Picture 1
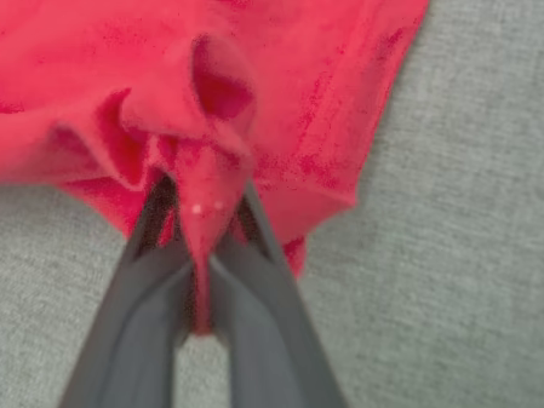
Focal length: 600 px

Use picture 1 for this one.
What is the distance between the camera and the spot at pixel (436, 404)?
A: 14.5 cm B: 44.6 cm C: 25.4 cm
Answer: A: 14.5 cm
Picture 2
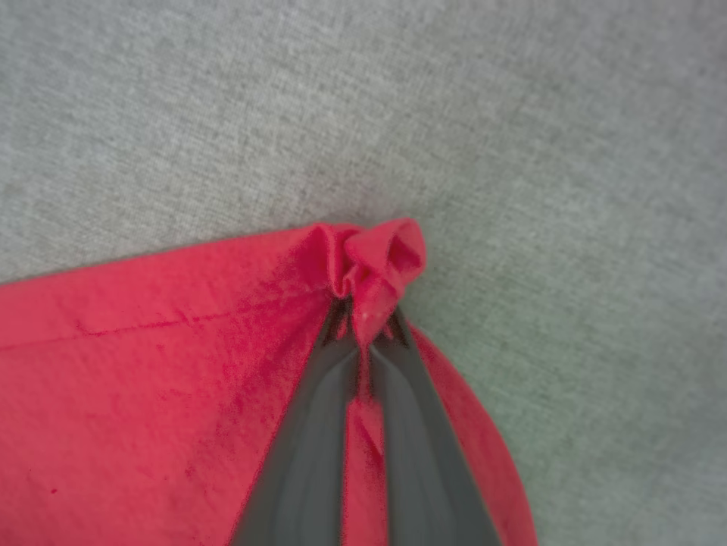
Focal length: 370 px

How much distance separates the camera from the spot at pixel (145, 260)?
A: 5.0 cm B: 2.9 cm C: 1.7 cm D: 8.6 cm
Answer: D: 8.6 cm
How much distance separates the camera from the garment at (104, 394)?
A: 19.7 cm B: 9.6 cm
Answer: B: 9.6 cm
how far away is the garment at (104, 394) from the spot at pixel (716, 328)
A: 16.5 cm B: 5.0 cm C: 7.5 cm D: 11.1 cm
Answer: A: 16.5 cm
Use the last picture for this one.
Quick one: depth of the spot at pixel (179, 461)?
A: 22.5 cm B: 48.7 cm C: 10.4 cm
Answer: C: 10.4 cm
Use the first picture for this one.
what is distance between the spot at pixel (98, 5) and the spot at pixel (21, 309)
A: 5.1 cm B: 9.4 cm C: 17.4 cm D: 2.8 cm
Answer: B: 9.4 cm
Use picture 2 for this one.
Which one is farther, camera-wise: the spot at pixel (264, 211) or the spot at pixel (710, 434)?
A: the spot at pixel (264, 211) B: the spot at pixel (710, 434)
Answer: B: the spot at pixel (710, 434)
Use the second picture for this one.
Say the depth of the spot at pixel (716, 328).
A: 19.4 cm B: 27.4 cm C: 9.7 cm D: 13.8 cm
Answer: C: 9.7 cm
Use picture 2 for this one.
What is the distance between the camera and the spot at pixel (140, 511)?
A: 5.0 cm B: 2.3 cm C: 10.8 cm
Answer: C: 10.8 cm
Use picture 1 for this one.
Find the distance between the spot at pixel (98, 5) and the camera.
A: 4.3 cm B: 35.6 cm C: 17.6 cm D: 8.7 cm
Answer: C: 17.6 cm
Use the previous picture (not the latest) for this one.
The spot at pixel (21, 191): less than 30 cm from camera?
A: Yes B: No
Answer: A: Yes
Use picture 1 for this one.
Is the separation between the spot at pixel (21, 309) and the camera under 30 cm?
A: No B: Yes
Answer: B: Yes
